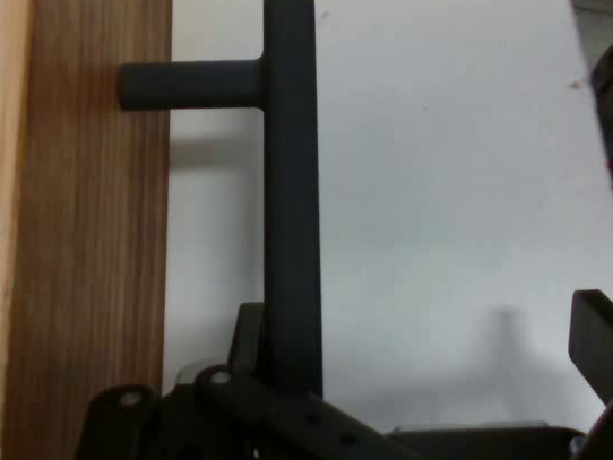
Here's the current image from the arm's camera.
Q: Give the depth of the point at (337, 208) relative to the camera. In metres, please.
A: Maybe 0.229 m.
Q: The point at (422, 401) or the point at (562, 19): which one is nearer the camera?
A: Closer: the point at (422, 401)
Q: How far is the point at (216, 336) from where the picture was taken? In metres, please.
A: I'd say 0.220 m.
